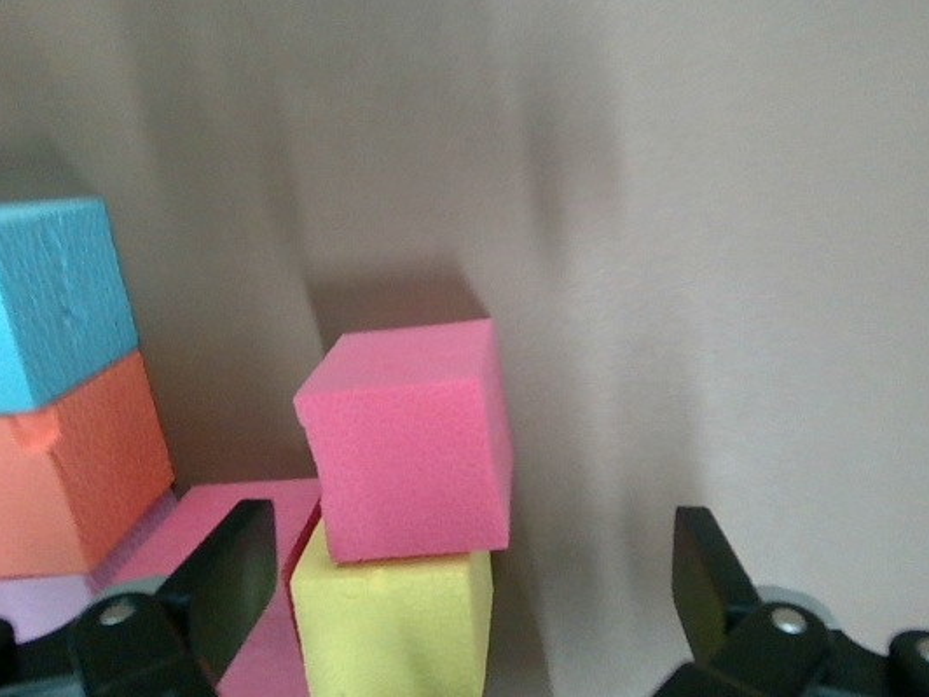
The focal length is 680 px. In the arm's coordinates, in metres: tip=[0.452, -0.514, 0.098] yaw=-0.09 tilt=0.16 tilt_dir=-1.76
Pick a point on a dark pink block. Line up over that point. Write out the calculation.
Dark pink block: pixel (402, 407)
Going straight down, the gripper lands at: (487, 455)
Offset right in the picture: about -0.025 m
Offset up in the picture: about 0.016 m
Picture right, in the arm's axes = (cos(yaw), sin(yaw)) = (cos(-0.09), sin(-0.09)) = (0.996, -0.090)
Picture up, in the arm's axes = (-sin(yaw), cos(yaw)) = (0.090, 0.996)
Move = offset right * picture right + offset up * picture up = -0.025 * (0.996, -0.090) + 0.016 * (0.090, 0.996) = (-0.023, 0.018) m
Target = tip + move = (0.452, -0.514) + (-0.023, 0.018) = (0.429, -0.496) m
Distance to move = sqrt((-0.023)^2 + 0.018^2) = 0.029 m
Lined up before moving (within 0.02 m)? 0.029 >= 0.02, so no
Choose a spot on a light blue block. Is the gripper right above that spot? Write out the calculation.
Light blue block: pixel (42, 304)
Going straight down, the gripper lands at: (487, 455)
Offset right in the picture: about -0.143 m
Offset up in the picture: about 0.044 m
Picture right, in the arm's axes = (cos(yaw), sin(yaw)) = (cos(-0.09), sin(-0.09)) = (0.996, -0.090)
Picture up, in the arm's axes = (-sin(yaw), cos(yaw)) = (0.090, 0.996)
Move = offset right * picture right + offset up * picture up = -0.143 * (0.996, -0.090) + 0.044 * (0.090, 0.996) = (-0.138, 0.057) m
Target = tip + move = (0.452, -0.514) + (-0.138, 0.057) = (0.314, -0.457) m
Distance to move = sqrt((-0.138)^2 + 0.057^2) = 0.149 m
Lined up (within 0.02 m)? 0.149 >= 0.02, so no
